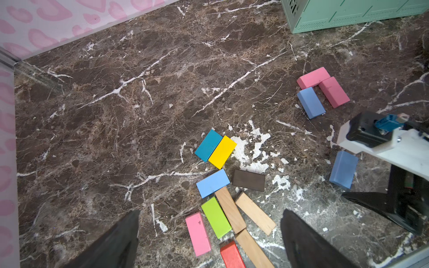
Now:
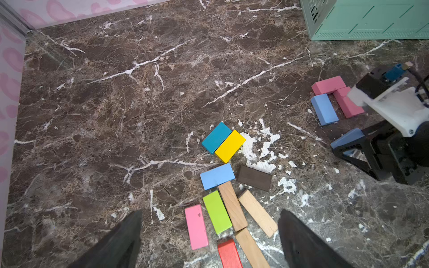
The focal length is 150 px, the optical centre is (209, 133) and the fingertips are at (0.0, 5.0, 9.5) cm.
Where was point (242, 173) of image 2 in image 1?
[237, 177]
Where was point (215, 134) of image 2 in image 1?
[207, 142]
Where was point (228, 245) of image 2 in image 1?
[230, 247]
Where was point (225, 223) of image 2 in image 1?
[225, 227]
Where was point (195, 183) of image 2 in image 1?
[192, 192]
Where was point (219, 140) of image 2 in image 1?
[212, 147]
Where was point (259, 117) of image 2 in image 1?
[248, 119]
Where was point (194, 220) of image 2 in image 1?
[195, 228]
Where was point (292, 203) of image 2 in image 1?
[287, 199]
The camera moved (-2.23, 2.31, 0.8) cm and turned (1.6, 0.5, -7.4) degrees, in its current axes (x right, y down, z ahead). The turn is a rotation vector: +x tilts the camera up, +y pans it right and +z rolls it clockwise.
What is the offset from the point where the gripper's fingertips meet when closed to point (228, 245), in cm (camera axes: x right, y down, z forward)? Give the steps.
Same point in image 1: (230, 247)
Lens distortion: small, but non-square pixels can throw off triangulation
Depth: about 24.7 cm
Right of the camera: about 3.0 cm
Down from the camera: about 17.3 cm
From the fingertips = (right, down, depth) - fingertips = (3.0, 17.3, 24.7) - (0.0, 5.0, 9.5) = (3.0, 12.3, 15.2) cm
Between the fingers? no
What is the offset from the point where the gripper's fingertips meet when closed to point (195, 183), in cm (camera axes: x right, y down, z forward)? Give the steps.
Same point in image 1: (192, 192)
Lens distortion: small, but non-square pixels can throw off triangulation
Depth: about 28.9 cm
Right of the camera: about -2.8 cm
Down from the camera: about 9.0 cm
From the fingertips = (right, down, depth) - fingertips = (-2.8, 9.0, 28.9) - (0.0, 5.0, 9.5) = (-2.8, 4.0, 19.4) cm
Between the fingers? no
